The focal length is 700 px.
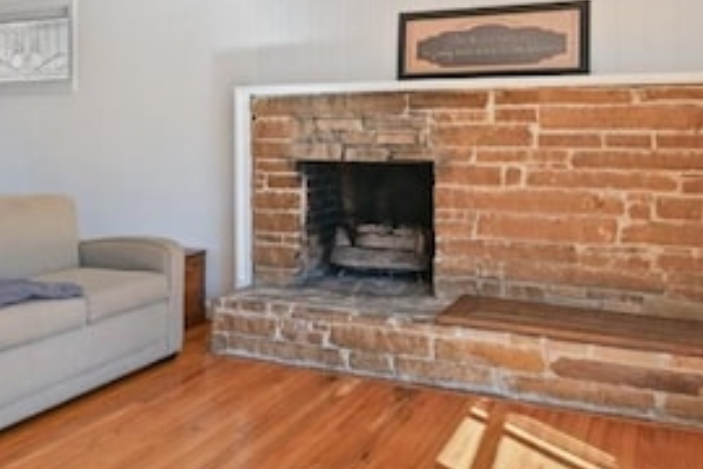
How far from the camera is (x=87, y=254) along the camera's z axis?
392 cm

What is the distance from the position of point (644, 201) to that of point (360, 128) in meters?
1.50

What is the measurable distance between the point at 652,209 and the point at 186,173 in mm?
2832

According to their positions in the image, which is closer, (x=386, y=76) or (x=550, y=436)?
(x=550, y=436)

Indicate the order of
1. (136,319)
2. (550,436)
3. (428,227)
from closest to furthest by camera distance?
(550,436), (136,319), (428,227)

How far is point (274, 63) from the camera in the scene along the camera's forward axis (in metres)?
4.24

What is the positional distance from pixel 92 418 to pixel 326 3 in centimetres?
253

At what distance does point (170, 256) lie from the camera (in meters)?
3.74

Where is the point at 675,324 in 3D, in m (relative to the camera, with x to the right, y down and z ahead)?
(1.48, 0.39, 3.29)

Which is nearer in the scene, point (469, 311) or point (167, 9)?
point (469, 311)

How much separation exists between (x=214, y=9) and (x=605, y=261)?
2.79m

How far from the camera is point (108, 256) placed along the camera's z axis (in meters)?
3.86

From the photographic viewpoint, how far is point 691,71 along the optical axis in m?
3.30

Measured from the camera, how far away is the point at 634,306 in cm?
343

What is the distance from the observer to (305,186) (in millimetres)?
4113

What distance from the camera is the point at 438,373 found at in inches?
132

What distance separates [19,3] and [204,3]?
1.68 m

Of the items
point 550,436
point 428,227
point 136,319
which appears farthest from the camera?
point 428,227

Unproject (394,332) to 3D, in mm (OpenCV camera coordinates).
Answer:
(205, 439, 3419)

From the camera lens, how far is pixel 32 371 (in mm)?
2965

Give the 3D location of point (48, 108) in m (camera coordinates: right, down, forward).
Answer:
(-2.23, -0.95, 5.08)

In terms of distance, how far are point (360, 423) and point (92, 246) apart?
6.15 feet

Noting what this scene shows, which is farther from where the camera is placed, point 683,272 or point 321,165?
point 321,165
